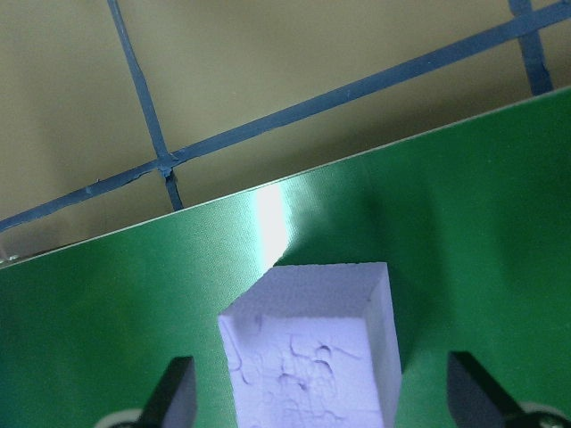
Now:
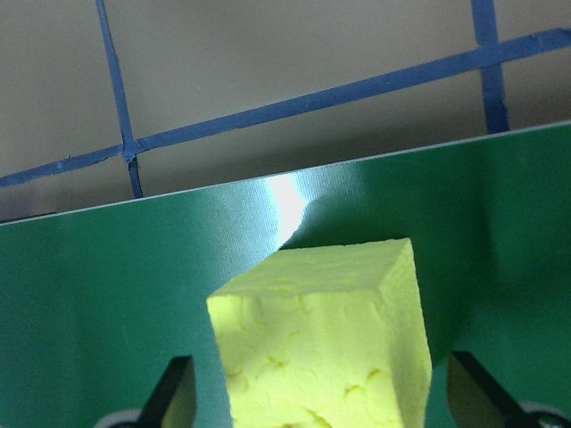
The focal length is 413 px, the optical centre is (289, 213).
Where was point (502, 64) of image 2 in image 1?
[539, 31]
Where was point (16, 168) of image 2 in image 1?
[40, 200]
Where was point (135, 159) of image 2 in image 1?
[172, 172]
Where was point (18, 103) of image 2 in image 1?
[36, 134]
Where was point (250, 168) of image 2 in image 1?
[296, 164]
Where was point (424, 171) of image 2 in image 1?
[508, 130]
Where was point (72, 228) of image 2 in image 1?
[135, 244]
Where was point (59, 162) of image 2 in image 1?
[88, 187]
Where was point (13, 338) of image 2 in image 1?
[75, 368]
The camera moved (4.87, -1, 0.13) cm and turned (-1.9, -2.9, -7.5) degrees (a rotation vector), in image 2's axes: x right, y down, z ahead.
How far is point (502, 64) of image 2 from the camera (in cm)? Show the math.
Match in image 1: (539, 31)
Lens distortion: small
With the camera's turn undone = (539, 31) rotated by (1.9, 2.9, 7.5) degrees = (596, 45)
Disparity in x = 596 − 502 = 94 px
Pixels from centre = 596 − 289 = 307 px
Depth = (focal length × move right − pixels from centre × move ahead) / disparity = (413 × 4.87 − 307 × 0.13) / 94 = (2011.31 − 39.91) / 94 = 1971.4 / 94 = 21.0 cm
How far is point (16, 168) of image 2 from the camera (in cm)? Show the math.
Match in image 1: (40, 200)
Lens distortion: small
With the camera's turn undone = (40, 200) rotated by (1.9, 2.9, 7.5) degrees = (72, 157)
Disparity in x = 72 − 16 = 56 px
Pixels from centre = 72 − 289 = -217 px
Depth = (focal length × move right − pixels from centre × move ahead) / disparity = (413 × 4.87 − (-217) × 0.13) / 56 = (2011.31 − (-28.21)) / 56 = 2039.52 / 56 = 36.4 cm
